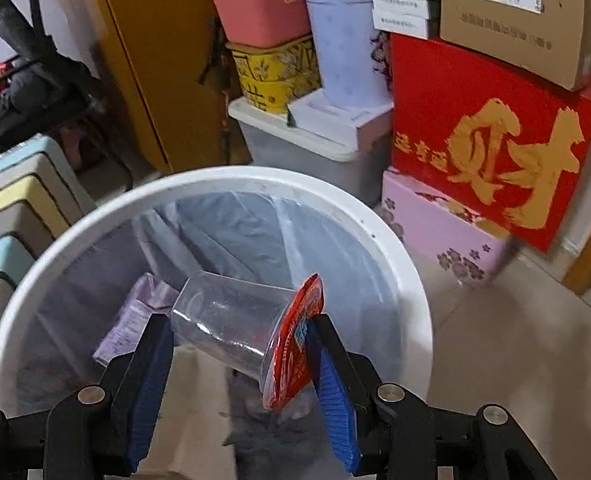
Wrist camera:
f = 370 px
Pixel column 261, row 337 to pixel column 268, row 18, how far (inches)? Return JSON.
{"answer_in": 30.2}
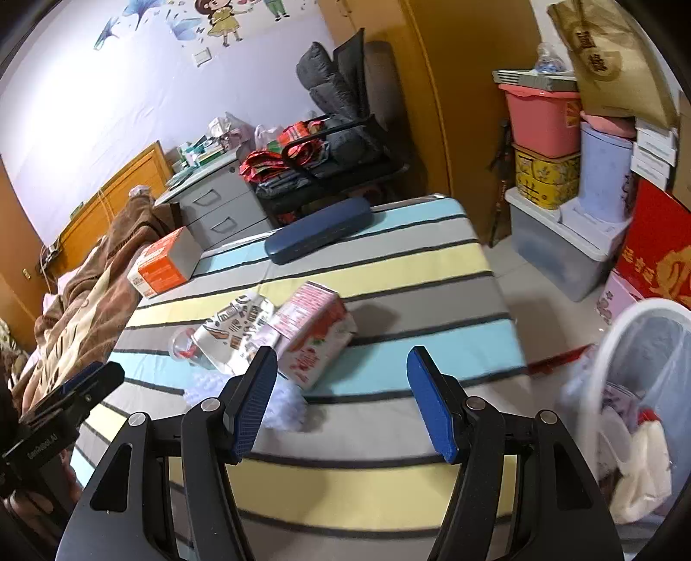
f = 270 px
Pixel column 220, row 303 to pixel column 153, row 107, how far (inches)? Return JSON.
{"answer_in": 55.1}
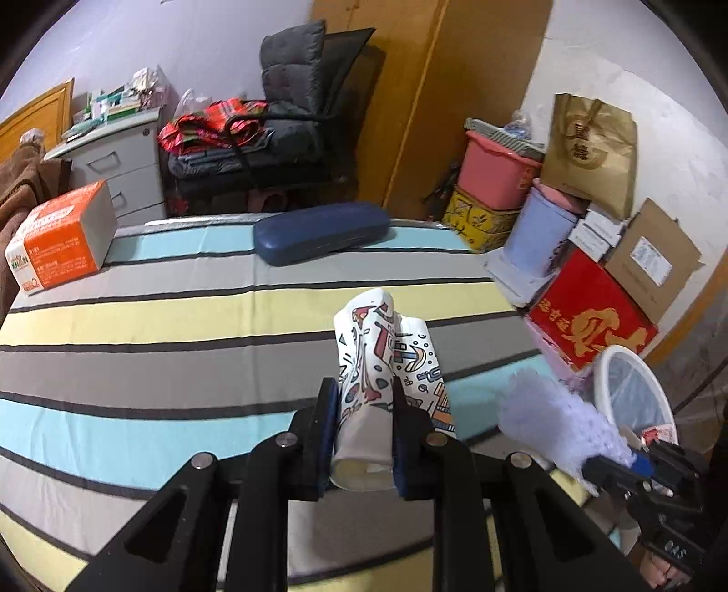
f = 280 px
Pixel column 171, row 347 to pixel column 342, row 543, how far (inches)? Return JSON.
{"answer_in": 6.4}
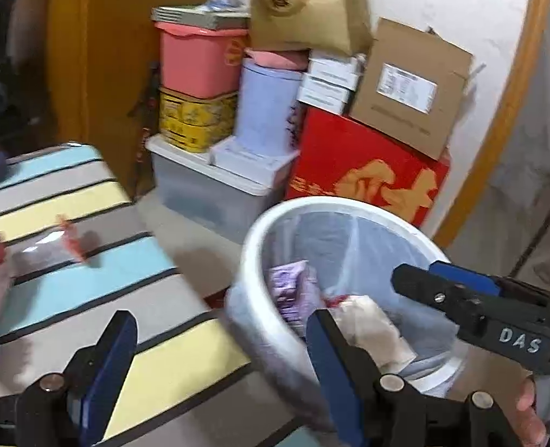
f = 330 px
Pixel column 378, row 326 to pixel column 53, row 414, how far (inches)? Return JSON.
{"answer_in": 11.4}
